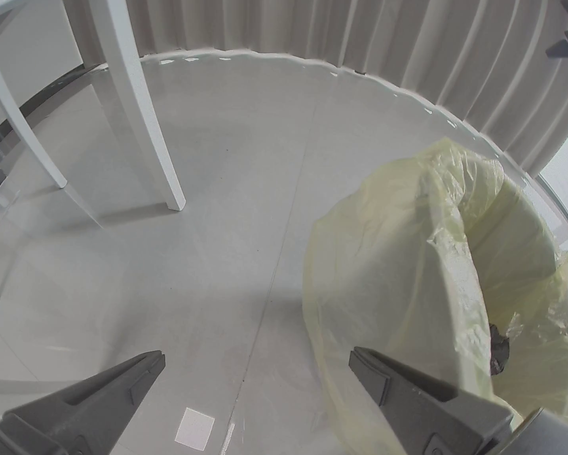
### Pick the farther one: the spot at <230, 269> or the spot at <230, 151>.
the spot at <230, 151>

### Looking at this photo, what's the depth of the spot at <205, 308>?
about 268 mm

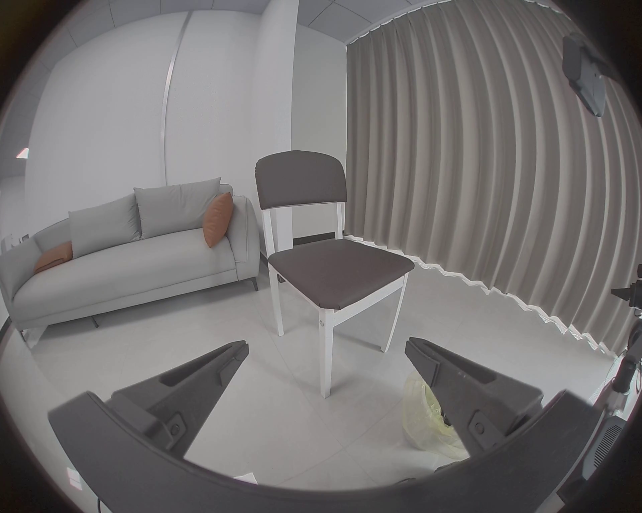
### Pick the farther one: the spot at <289, 195> or the spot at <405, 220>.
the spot at <405, 220>

### Looking at this photo, what's the depth of the spot at <191, 319>?
about 860 mm

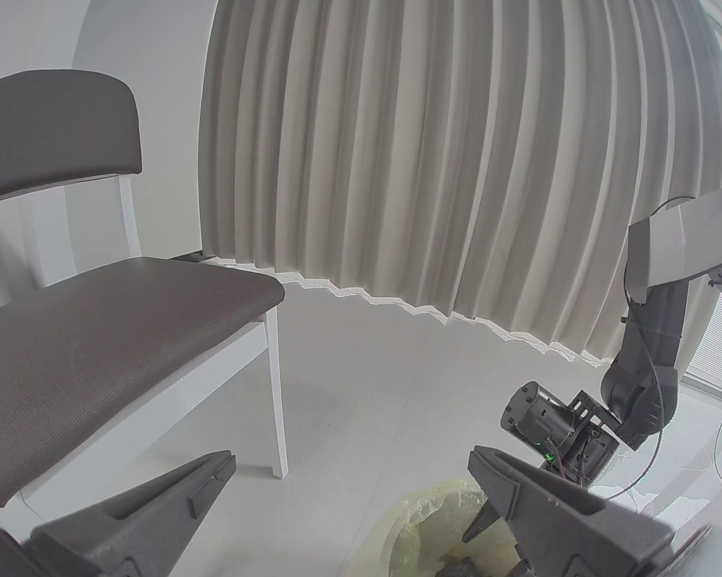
### Pick the farther one: the spot at <325, 276> or the spot at <430, 254>.
the spot at <325, 276>

### Looking at this photo, what's the depth of the spot at <265, 152>?
about 1509 mm

